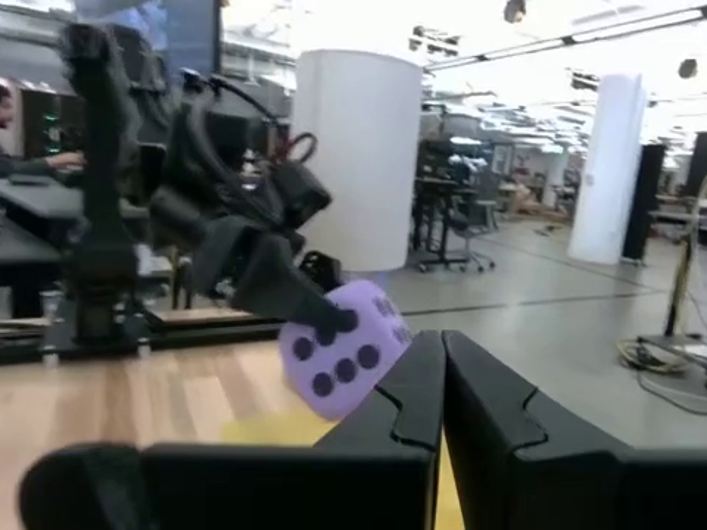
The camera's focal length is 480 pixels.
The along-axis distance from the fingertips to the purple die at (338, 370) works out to 0.194 m.
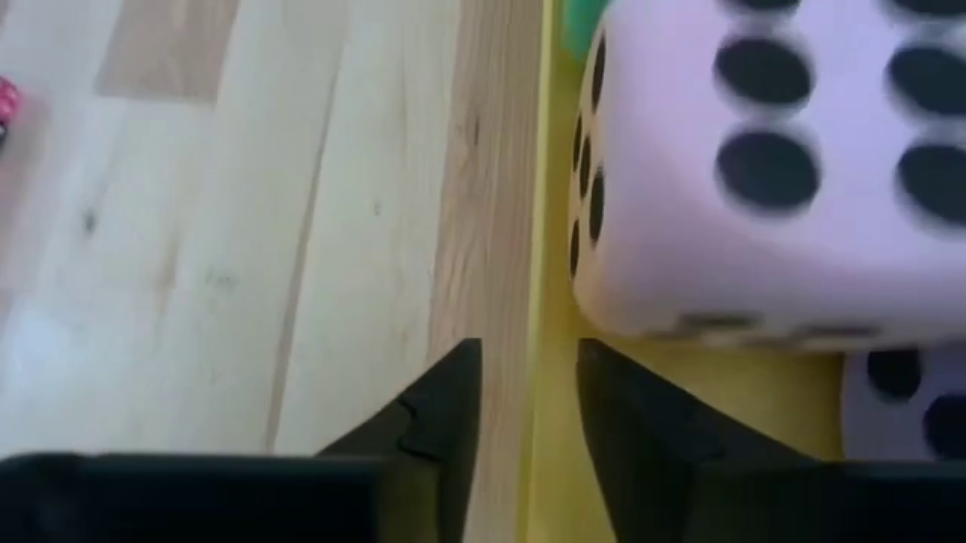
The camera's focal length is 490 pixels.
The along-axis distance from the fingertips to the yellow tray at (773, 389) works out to 0.032 m.
